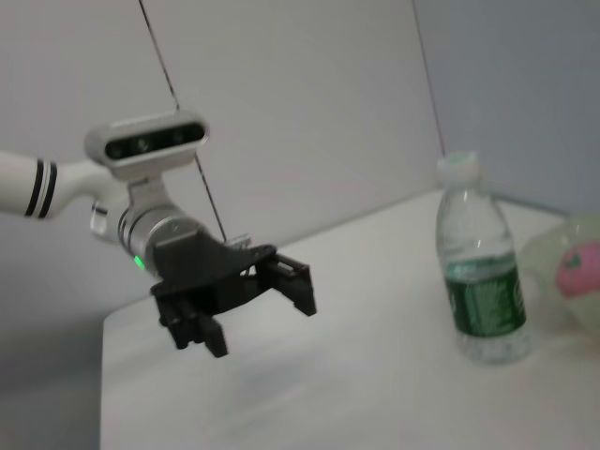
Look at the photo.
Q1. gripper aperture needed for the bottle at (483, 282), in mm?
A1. 59 millimetres

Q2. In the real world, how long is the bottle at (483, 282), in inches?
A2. 7.0 inches

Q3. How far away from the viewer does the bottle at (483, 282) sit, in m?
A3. 0.451 metres

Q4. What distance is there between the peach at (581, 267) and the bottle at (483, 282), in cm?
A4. 10.3 centimetres

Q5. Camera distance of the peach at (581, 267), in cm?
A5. 49.0 centimetres

